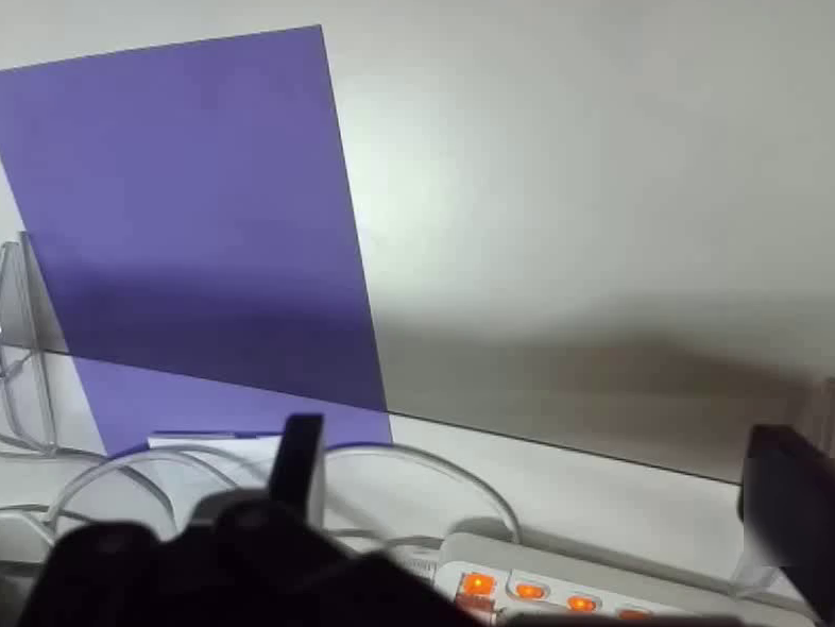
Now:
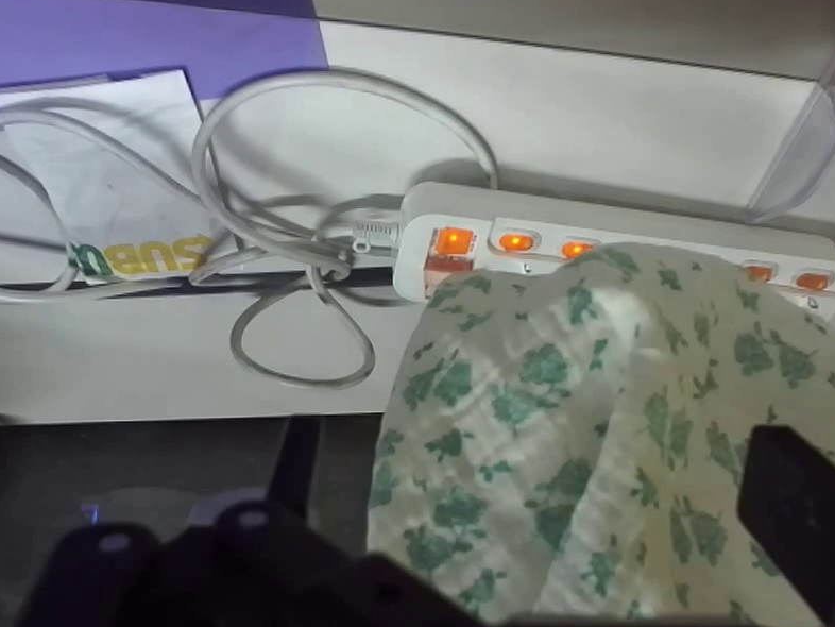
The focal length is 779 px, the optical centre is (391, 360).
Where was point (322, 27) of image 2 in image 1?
[391, 418]
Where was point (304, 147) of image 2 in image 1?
[369, 496]
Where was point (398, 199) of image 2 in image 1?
[439, 541]
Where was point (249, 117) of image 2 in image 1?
[330, 471]
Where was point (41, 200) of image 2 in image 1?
[167, 512]
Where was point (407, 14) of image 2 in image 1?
[453, 416]
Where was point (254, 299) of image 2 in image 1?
hidden
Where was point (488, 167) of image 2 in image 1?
[511, 526]
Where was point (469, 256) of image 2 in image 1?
[490, 597]
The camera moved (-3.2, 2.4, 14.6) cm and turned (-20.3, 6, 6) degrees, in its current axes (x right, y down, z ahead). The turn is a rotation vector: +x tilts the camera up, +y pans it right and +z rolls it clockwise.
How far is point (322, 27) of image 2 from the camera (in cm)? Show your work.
Match in image 1: (391, 418)
Lens distortion: small
Corrected for the turn = (391, 418) rotated by (20.3, -6, -6) degrees = (298, 140)
Disparity in y = 140 - 27 = 113 px
Pixels from centre = 140 - 360 = -220 px
Depth = (focal length * move down - pixels from centre * move ahead) / disparity = (779 * 2.4 - (-220) * 14.6) / 113 = (1869.6 - (-3212)) / 113 = 5081.6 / 113 = 45.0 cm
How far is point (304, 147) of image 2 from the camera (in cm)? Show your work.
Match in image 1: (369, 496)
Lens distortion: small
Corrected for the turn = (369, 496) rotated by (20.3, -6, -6) degrees = (286, 223)
Disparity in y = 223 - 147 = 76 px
Pixels from centre = 223 - 360 = -137 px
Depth = (focal length * move down - pixels from centre * move ahead) / disparity = (779 * 2.4 - (-137) * 14.6) / 76 = (1869.6 - (-2000.2)) / 76 = 3869.8 / 76 = 50.9 cm
